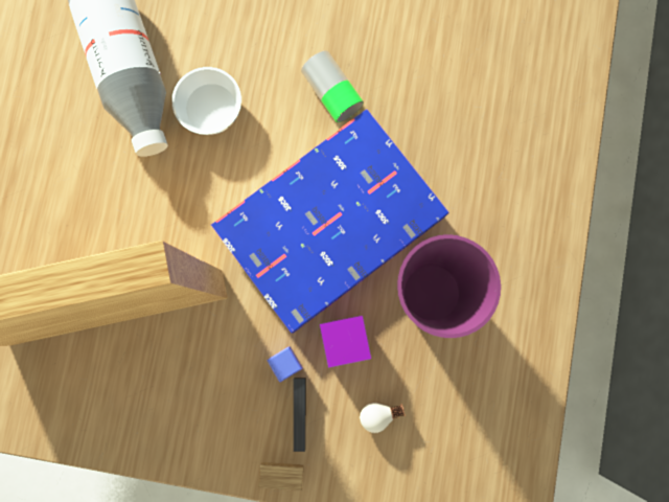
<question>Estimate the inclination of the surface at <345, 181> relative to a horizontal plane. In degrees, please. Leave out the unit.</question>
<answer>0</answer>
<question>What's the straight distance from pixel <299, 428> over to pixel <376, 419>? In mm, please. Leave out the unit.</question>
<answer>71</answer>
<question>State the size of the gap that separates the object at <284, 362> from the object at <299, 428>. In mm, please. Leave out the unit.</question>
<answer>4</answer>
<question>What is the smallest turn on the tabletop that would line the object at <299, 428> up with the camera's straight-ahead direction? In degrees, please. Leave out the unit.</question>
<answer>4</answer>
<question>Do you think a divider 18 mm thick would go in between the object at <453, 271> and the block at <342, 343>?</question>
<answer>Yes</answer>
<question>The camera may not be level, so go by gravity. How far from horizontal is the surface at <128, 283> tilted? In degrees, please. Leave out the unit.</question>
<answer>0</answer>
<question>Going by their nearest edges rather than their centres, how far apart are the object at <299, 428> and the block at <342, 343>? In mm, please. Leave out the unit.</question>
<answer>25</answer>
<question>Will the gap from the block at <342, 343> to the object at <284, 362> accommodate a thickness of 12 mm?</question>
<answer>Yes</answer>
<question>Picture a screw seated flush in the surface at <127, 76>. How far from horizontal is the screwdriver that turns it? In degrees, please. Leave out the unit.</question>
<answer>80</answer>
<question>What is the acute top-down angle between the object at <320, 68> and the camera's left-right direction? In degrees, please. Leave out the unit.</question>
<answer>56</answer>
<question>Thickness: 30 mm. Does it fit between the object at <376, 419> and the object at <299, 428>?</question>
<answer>Yes</answer>
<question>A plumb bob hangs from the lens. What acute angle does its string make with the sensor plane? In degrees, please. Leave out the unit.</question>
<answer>83</answer>
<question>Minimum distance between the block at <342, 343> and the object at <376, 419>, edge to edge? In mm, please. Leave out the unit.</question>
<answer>41</answer>
